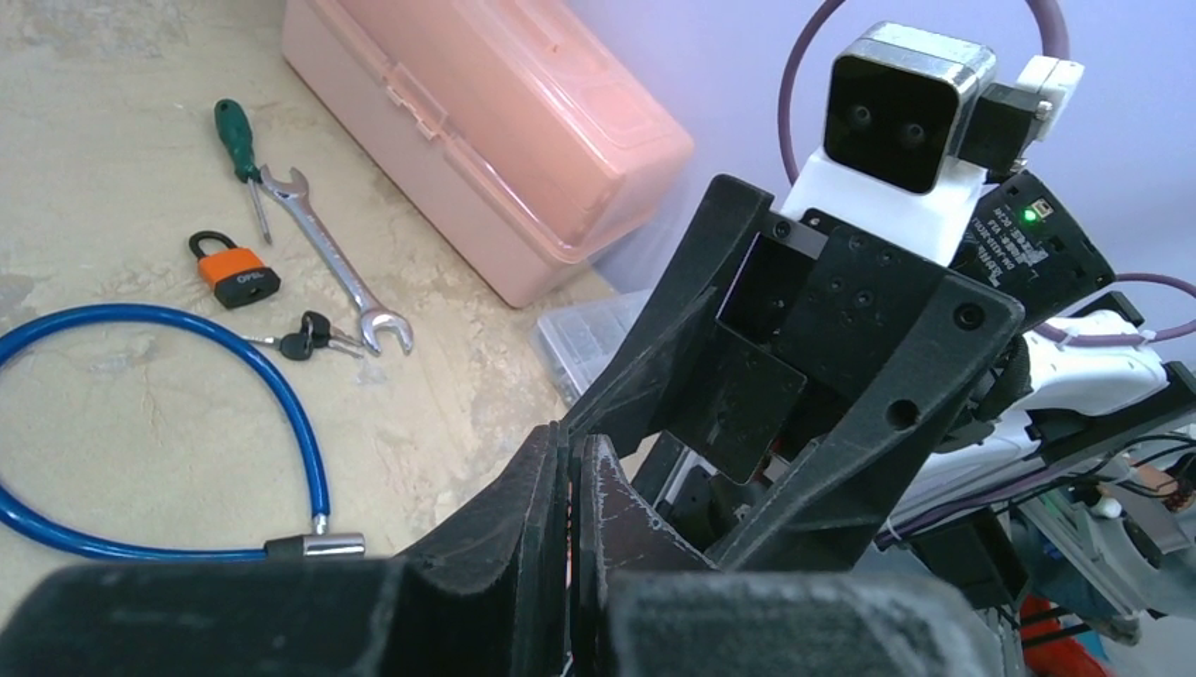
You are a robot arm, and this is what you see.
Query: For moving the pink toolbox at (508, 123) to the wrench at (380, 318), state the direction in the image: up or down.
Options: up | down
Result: down
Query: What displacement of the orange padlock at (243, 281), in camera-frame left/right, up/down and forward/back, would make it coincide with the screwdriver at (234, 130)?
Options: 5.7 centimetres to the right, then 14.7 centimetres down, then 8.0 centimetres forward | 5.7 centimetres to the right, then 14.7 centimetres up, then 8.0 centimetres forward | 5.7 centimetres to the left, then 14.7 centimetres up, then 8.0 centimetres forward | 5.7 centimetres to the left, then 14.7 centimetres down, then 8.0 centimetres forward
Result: 5.7 centimetres to the left, then 14.7 centimetres up, then 8.0 centimetres forward
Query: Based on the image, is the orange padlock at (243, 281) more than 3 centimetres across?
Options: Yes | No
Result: Yes
